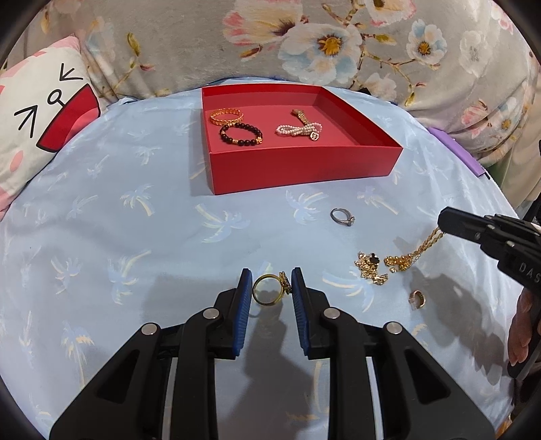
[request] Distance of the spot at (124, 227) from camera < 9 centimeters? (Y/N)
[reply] N
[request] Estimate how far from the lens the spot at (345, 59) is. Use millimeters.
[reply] 405 millimeters
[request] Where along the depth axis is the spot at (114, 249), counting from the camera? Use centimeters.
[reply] 14.2 centimeters
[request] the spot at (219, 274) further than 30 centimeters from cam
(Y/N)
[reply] N
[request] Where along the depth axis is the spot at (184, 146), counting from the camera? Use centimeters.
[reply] 25.6 centimeters
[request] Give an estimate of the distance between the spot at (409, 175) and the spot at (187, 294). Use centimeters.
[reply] 34.0 centimeters
